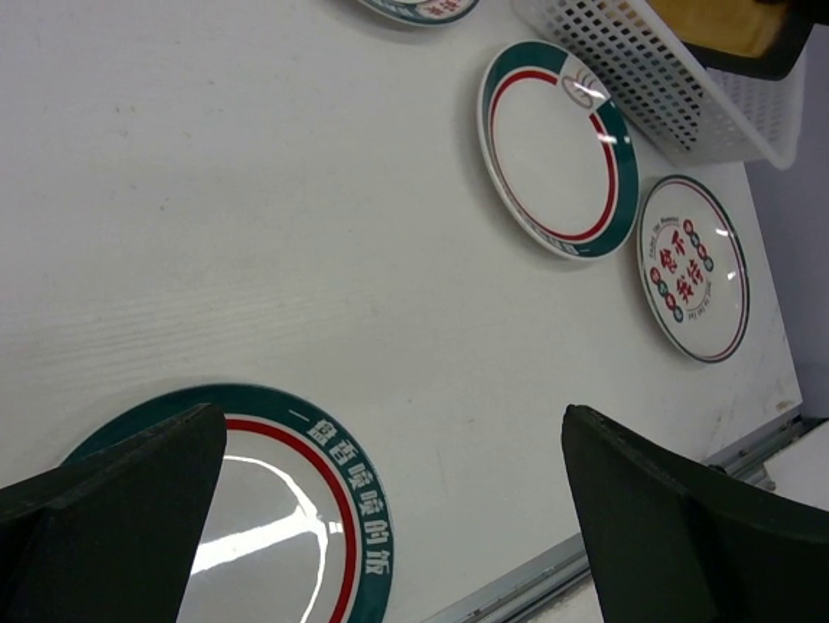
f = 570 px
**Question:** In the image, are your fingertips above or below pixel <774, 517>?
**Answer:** The fingertips appear above pixel <774, 517> in the image.

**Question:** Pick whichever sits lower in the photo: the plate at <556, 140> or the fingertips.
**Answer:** The fingertips are lower in the photo.

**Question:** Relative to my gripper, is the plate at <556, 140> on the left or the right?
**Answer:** Should be right.

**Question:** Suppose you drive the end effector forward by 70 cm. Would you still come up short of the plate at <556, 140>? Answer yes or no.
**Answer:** No.

